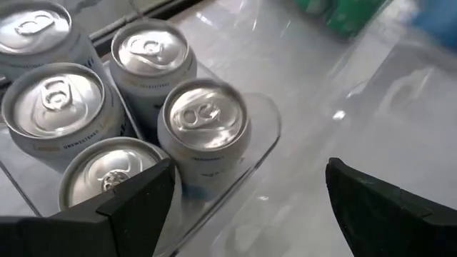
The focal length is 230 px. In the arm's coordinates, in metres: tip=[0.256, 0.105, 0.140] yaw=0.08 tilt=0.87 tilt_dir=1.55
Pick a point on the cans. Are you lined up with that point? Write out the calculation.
Cans: pixel (203, 122)
Where the gripper would land if lowered straight down: (223, 221)
Offset right in the image ≈ -0.025 m
Offset up in the image ≈ 0.040 m
Image right, in the arm's axes = (cos(yaw), sin(yaw)) = (cos(0.08), sin(0.08)) = (0.997, 0.080)
Image up, in the arm's axes = (-sin(yaw), cos(yaw)) = (-0.080, 0.997)
Move = offset right × image right + offset up × image up = -0.025 × (0.997, 0.080) + 0.040 × (-0.080, 0.997) = (-0.028, 0.038) m
Target = tip + move = (0.256, 0.105) + (-0.028, 0.038) = (0.228, 0.143) m
Length of the move = √((-0.028)² + 0.038²) = 0.047 m
Lined up (within 0.02 m)? 0.047 ≥ 0.02, so no
